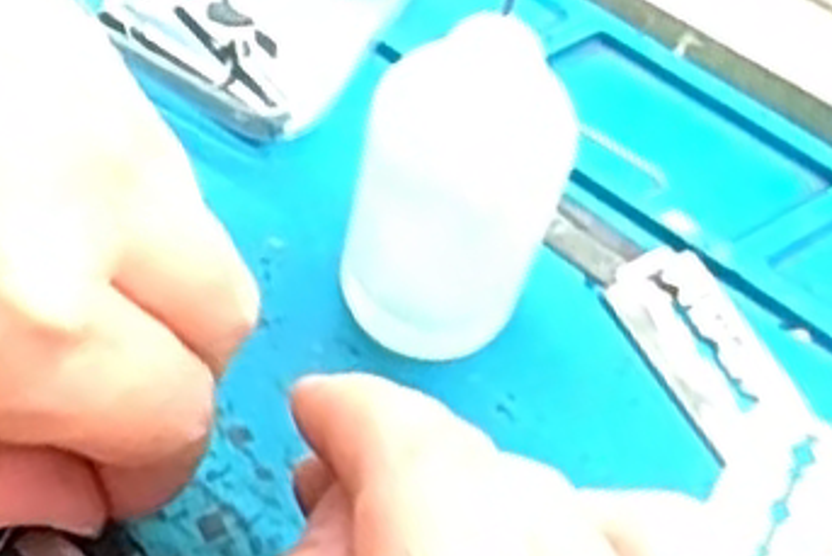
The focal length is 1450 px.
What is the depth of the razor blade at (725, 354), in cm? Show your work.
Edges: (644, 252), (788, 447)
Actual size ≈ 4.7 cm
Apparent size = √((788 - 644)² + (447 - 252)²) = 242 px
Depth = focal length · actual size / apparent size = 1450 · 4.7 / 242 = 28.2 cm
